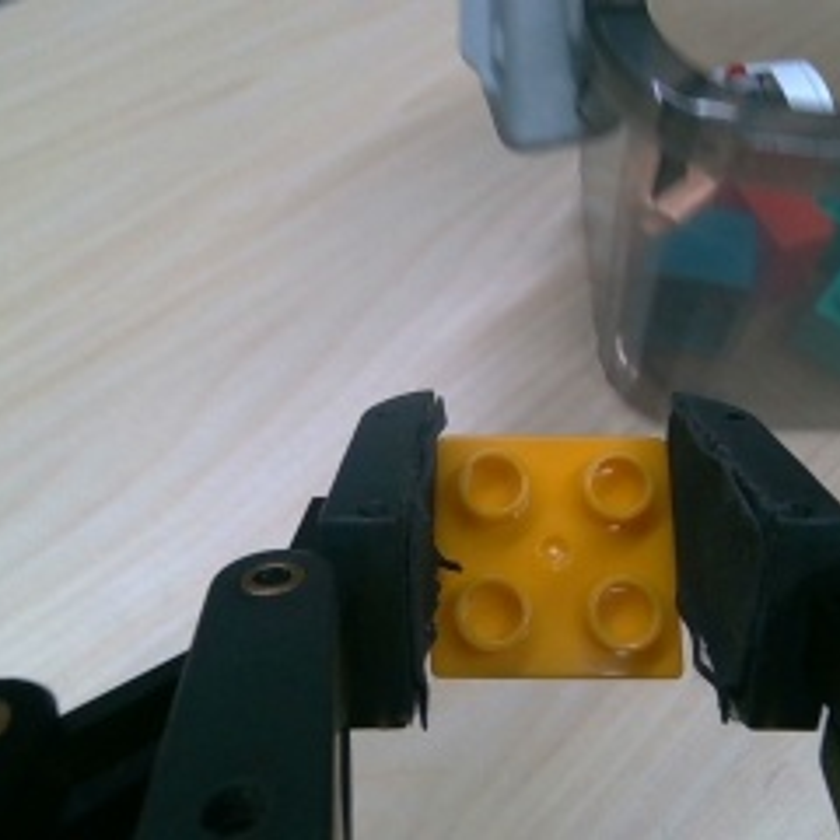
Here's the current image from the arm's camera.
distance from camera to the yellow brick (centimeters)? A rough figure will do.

Its depth is about 10 cm.

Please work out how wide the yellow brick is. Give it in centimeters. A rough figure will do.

About 3 cm, judging by the image.

